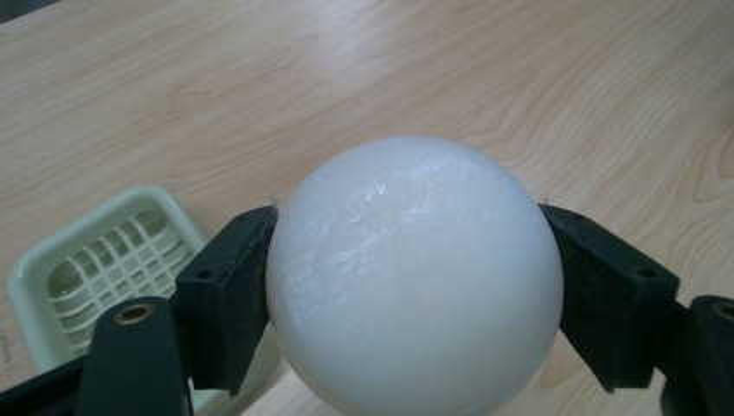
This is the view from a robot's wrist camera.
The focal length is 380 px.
Relative to the camera, the white ball at [411, 286] sits at a depth of 2.7 inches.
Relative to the camera, the pale green slatted basket at [94, 260] sits at a depth of 7.9 inches.
Relative to the camera, pixel [132, 189] sits at a depth of 8.0 inches.
Relative to the camera, pixel [64, 333] sits at a depth of 7.0 inches.
